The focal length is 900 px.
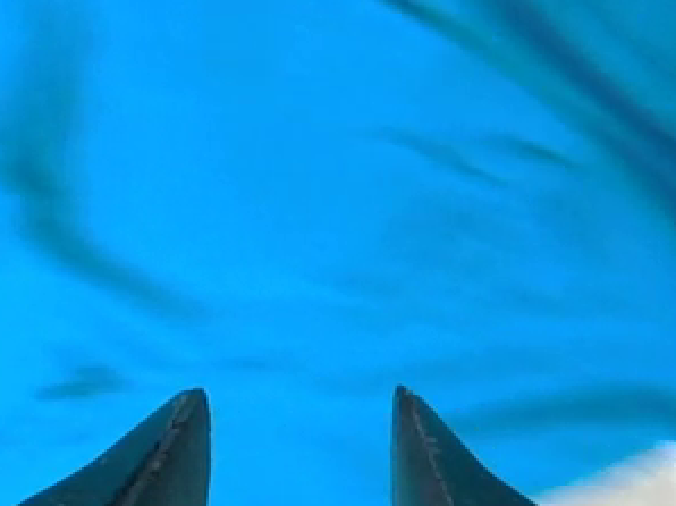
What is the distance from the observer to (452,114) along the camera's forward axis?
0.684 feet

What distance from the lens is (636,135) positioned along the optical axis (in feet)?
0.614

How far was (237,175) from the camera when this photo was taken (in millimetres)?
250

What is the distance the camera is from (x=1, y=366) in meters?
0.357

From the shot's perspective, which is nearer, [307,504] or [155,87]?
[155,87]

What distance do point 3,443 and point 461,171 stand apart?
10.38 inches

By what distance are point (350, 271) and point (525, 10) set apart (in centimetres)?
8.4

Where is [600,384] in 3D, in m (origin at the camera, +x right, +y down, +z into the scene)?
(0.063, 0.032, 0.213)

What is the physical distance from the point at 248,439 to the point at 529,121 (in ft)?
0.483

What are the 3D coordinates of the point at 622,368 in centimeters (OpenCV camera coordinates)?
(6.7, 2.7, 20.8)

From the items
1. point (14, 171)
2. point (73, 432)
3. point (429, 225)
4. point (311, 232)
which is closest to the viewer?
point (429, 225)

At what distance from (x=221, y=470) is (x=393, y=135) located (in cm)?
14.5

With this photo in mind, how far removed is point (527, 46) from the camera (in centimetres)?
19.3

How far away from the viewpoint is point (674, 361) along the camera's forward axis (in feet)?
0.658

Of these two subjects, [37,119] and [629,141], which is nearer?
[629,141]

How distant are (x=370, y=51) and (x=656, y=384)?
0.102m

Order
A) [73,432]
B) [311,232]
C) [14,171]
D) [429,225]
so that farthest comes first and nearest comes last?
[73,432] → [14,171] → [311,232] → [429,225]

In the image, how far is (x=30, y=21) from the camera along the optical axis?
0.894 ft

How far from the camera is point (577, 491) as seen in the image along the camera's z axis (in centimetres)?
22.8

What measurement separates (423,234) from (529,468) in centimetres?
6.9

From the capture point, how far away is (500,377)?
0.748ft

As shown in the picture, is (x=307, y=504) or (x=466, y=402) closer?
(x=466, y=402)

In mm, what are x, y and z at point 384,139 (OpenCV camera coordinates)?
(11, -28, 220)
